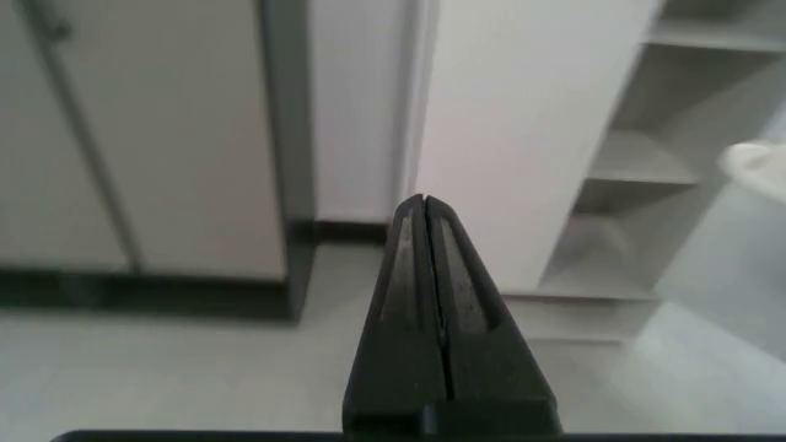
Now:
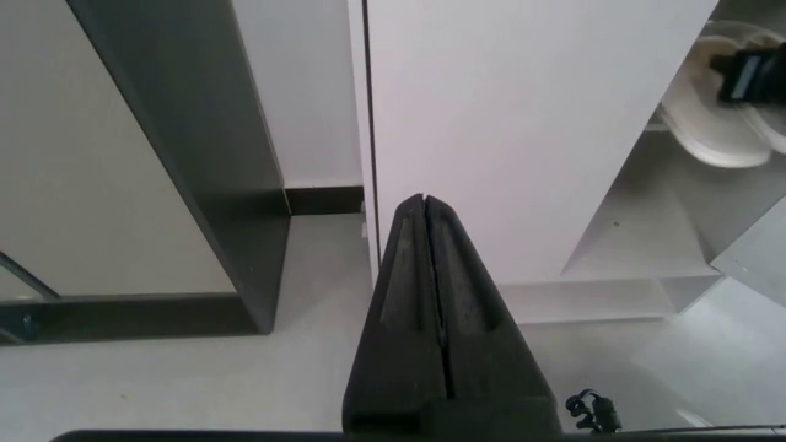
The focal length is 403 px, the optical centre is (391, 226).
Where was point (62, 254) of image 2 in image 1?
[165, 230]
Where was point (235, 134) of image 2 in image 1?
[301, 161]
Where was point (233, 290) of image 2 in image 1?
[282, 278]
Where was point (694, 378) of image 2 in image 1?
[648, 390]
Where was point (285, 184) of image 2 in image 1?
[317, 217]
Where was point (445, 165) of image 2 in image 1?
[458, 181]
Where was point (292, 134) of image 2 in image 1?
[332, 174]
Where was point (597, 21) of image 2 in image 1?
[554, 94]
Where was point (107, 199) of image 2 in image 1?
[221, 185]
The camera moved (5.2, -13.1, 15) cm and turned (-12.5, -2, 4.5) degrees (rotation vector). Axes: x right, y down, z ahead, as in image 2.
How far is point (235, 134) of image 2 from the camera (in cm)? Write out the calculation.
Match in image 1: (301, 161)
Lens distortion: small
Corrected for the turn = (301, 161) rotated by (12.5, 2, -4.5) degrees = (302, 74)
Disparity in x = 302 - 235 = 67 px
Pixels from centre = 302 - 391 = -89 px
Depth = (focal length * move right - pixels from centre * move ahead) / disparity = (403 * 5.2 - (-89) * 15) / 67 = (2095.6 - (-1335)) / 67 = 3430.6 / 67 = 51.2 cm
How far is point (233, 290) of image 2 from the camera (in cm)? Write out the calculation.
Match in image 1: (282, 278)
Lens distortion: small
Corrected for the turn = (282, 278) rotated by (12.5, 2, -4.5) degrees = (299, 197)
Disparity in y = 197 - 290 = -93 px
Pixels from centre = 197 - 226 = -29 px
Depth = (focal length * move down - pixels from centre * move ahead) / disparity = (403 * (-13.1) - (-29) * 15) / (-93) = (-5279.3 - (-435)) / (-93) = -4844.3 / (-93) = 52.1 cm
